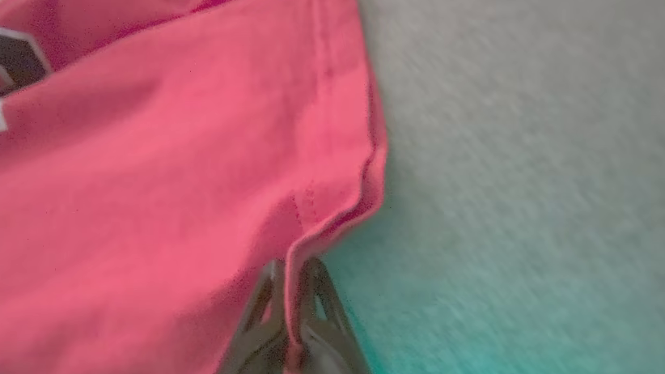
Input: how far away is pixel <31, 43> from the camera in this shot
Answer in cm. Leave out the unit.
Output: 14.9
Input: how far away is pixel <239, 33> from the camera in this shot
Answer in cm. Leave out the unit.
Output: 15.1
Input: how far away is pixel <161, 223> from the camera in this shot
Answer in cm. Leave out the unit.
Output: 11.4
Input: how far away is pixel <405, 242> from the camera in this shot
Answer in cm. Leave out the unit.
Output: 10.8
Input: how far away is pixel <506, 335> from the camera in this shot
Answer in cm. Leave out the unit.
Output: 8.9
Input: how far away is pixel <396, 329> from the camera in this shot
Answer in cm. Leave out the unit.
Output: 9.5
